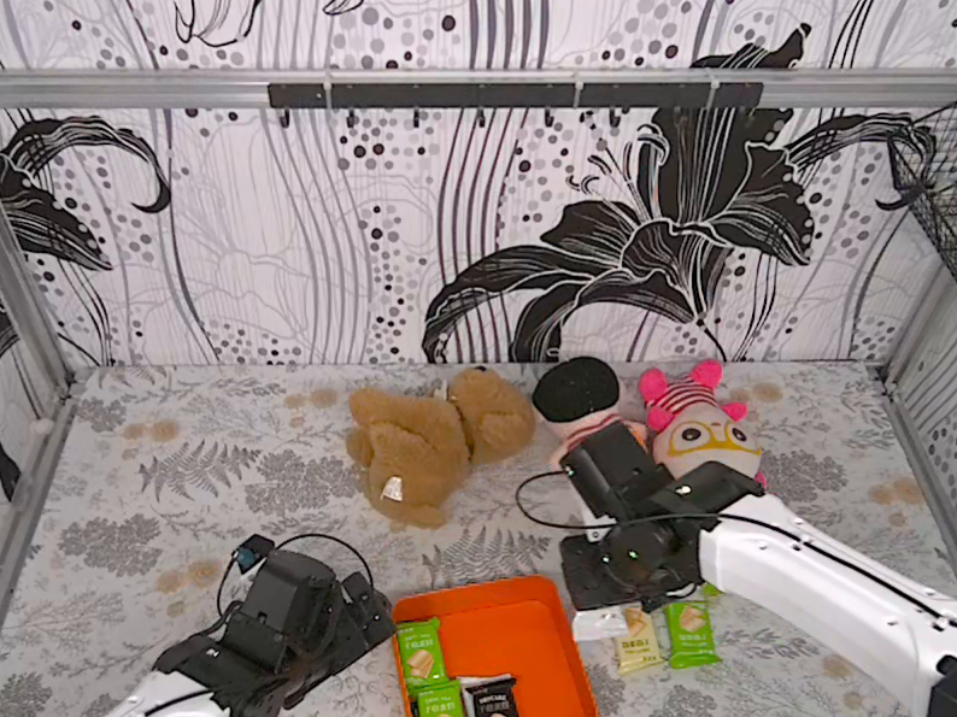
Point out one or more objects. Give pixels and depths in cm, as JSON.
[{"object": "brown teddy bear plush", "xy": [416, 454], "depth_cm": 101.2}]
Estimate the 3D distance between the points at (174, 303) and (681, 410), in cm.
68.1
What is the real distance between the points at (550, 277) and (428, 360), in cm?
21.2
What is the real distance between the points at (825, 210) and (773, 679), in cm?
57.3
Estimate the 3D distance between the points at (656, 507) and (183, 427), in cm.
74.2
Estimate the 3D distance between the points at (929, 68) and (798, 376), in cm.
42.2
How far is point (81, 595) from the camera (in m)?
1.020
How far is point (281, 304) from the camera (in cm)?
118.3
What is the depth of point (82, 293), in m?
1.166
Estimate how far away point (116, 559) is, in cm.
104.5
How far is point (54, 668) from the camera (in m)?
0.963
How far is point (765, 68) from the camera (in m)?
0.945
